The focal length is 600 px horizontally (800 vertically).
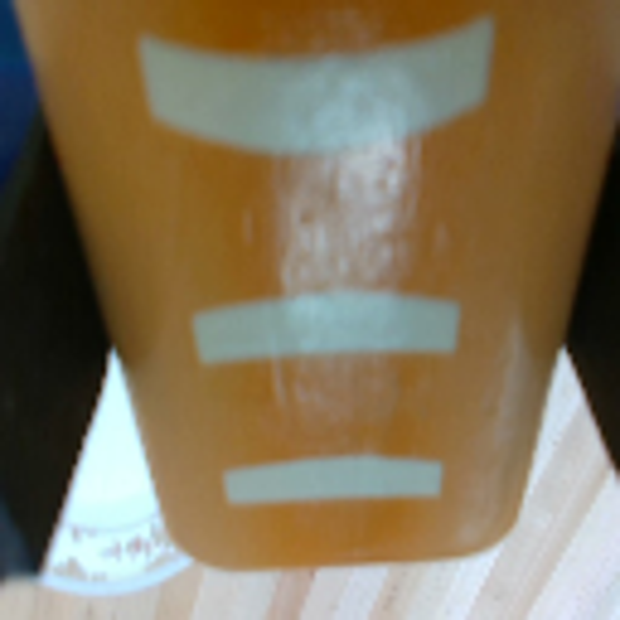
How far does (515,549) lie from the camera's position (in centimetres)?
50.9

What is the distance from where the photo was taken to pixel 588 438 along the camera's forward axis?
1.535 feet

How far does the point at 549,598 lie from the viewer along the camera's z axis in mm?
534

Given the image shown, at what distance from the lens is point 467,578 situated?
1.707 feet

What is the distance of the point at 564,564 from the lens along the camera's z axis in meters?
0.519

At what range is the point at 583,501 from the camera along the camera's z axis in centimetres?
49.2

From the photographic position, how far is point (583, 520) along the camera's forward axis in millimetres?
500

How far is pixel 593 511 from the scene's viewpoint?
496mm
